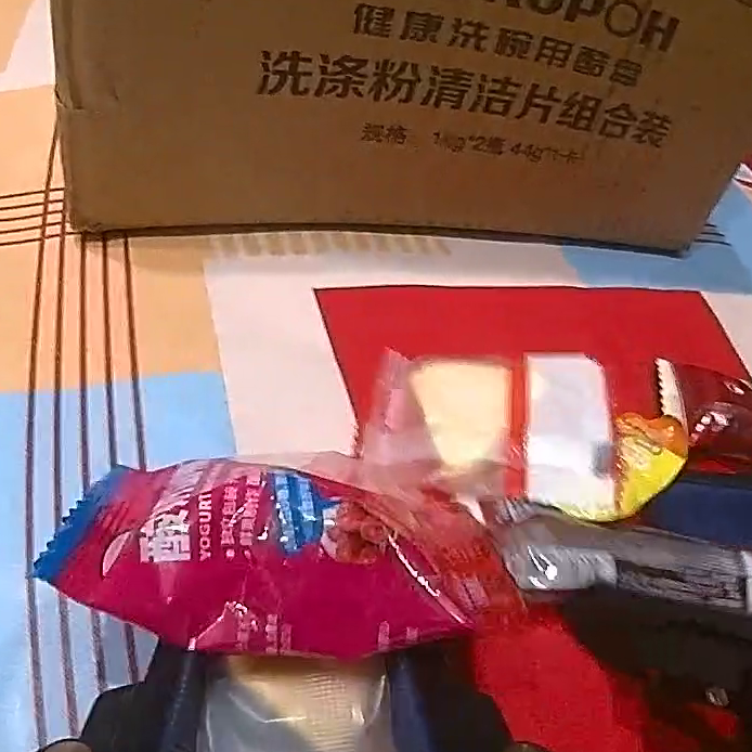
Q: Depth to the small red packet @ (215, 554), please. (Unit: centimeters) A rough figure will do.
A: Its depth is about 10 centimeters.
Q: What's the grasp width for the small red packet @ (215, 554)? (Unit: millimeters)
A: That'd be about 30 millimeters.
